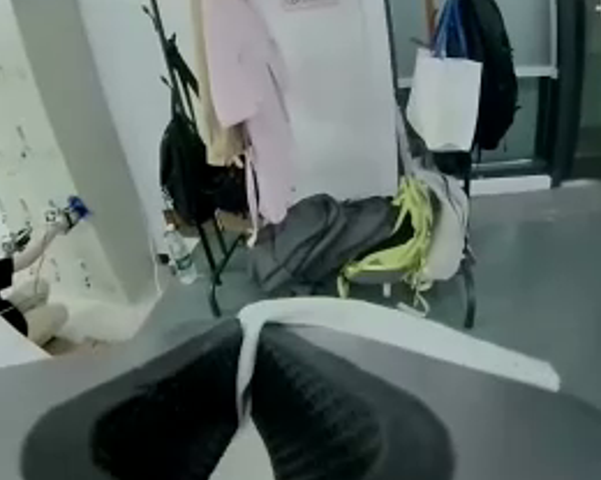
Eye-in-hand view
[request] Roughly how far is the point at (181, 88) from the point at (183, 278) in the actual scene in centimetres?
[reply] 99.6 centimeters.
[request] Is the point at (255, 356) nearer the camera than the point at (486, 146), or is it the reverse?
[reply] The point at (255, 356).
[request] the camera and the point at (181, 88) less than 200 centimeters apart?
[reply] Yes.
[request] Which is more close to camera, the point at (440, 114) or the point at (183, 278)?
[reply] The point at (440, 114).
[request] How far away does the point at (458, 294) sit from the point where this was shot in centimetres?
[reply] 144.7 centimeters.
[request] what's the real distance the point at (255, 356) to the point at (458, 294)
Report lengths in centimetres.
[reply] 150.3 centimeters.
